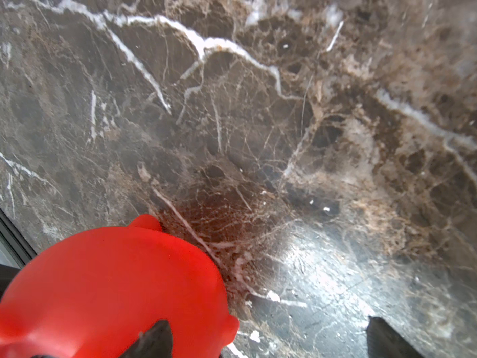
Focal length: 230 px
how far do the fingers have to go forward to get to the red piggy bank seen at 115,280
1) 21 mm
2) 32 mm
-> 1) 21 mm
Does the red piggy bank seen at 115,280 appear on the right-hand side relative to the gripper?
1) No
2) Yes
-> 1) No
